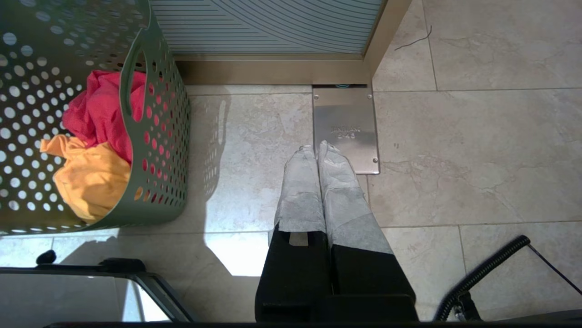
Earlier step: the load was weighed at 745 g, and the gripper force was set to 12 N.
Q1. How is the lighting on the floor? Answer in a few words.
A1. Bright sunlight with distinct shadows.

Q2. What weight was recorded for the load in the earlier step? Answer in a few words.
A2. 745 g

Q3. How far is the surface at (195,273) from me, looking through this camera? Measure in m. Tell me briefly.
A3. Around 0.641 m.

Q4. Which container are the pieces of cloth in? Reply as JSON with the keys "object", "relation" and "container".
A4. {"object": "pieces of cloth", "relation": "in", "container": "green basket"}

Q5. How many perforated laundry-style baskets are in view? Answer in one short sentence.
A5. There is one perforated basket in view.

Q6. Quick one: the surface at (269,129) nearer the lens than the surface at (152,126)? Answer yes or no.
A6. no

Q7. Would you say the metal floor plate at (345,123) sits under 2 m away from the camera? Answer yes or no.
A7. yes

